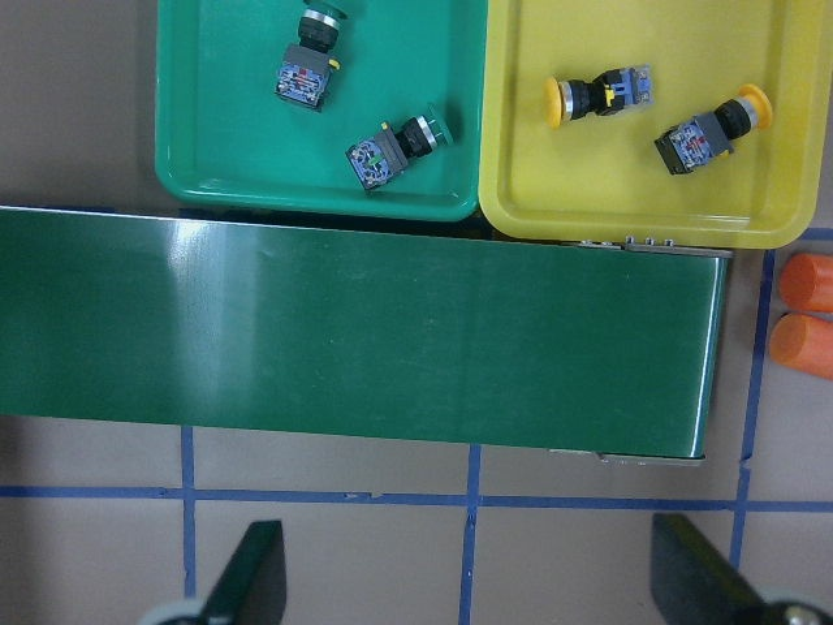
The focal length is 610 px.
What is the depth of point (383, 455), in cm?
51.7
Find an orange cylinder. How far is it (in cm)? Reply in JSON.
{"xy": [805, 285], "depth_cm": 49.0}
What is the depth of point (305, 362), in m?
0.436
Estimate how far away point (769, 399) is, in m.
0.519
